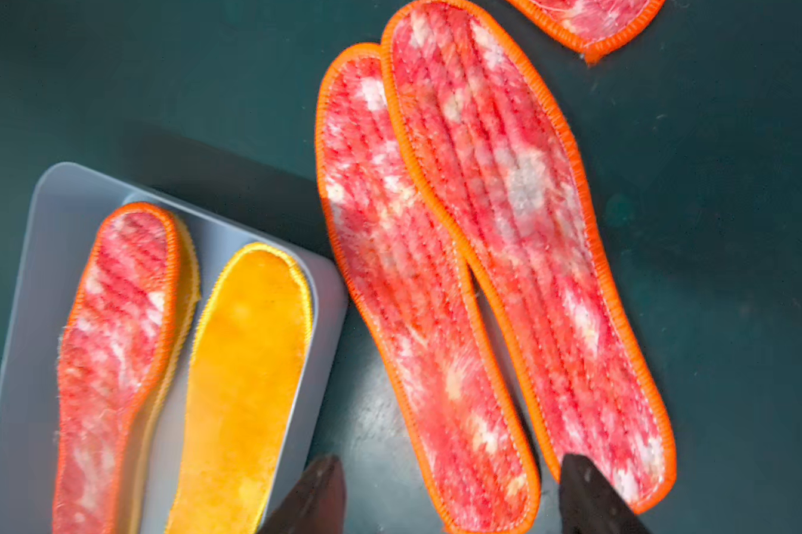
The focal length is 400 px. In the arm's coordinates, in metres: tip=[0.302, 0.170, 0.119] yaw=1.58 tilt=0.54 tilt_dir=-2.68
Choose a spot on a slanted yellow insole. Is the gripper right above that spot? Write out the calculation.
Slanted yellow insole: pixel (252, 338)
Spot straight below the gripper: (497, 373)
Offset right in the image ≈ -0.134 m
Offset up in the image ≈ 0.010 m
Image right, in the arm's axes = (cos(yaw), sin(yaw)) = (cos(1.58), sin(1.58)) = (-0.009, 1.000)
Image up, in the arm's axes = (-sin(yaw), cos(yaw)) = (-1.000, -0.009)
Move = offset right × image right + offset up × image up = -0.134 × (-0.009, 1.000) + 0.010 × (-1.000, -0.009) = (-0.009, -0.134) m
Target = tip + move = (0.302, 0.170) + (-0.009, -0.134) = (0.293, 0.036) m
Distance to move = √((-0.009)² + (-0.134)²) = 0.134 m
Lined up (within 0.02 m)? 0.134 ≥ 0.02, so no
